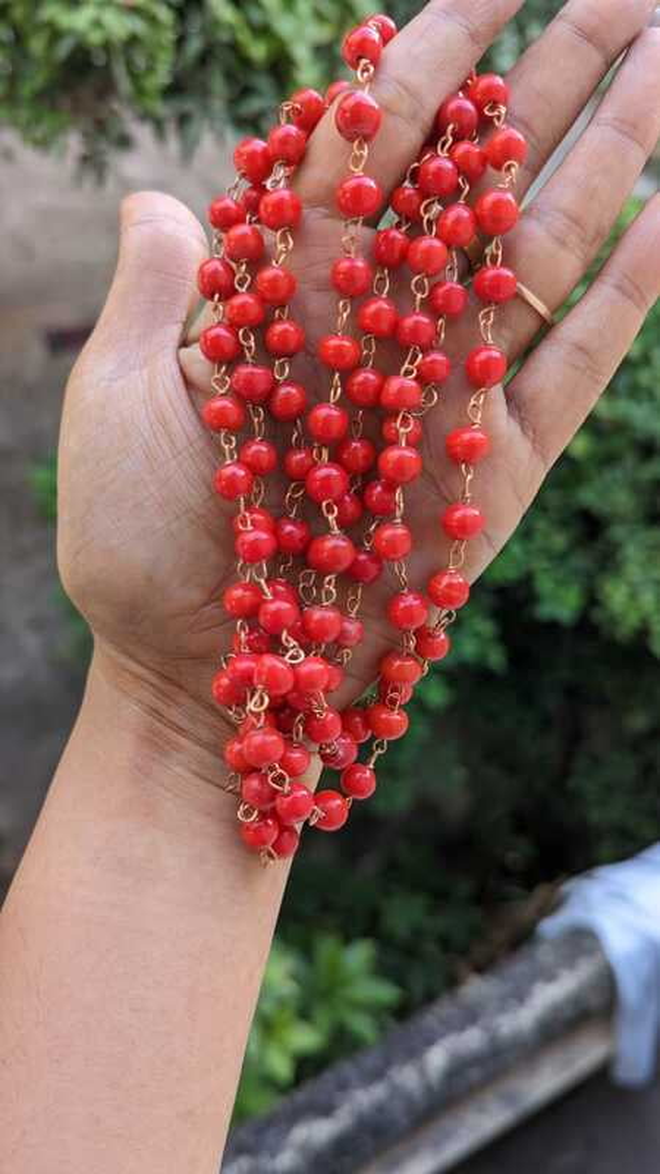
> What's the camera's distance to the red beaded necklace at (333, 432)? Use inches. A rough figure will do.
13 in
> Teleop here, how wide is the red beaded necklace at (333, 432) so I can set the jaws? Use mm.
59 mm
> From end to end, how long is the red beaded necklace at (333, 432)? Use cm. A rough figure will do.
18 cm
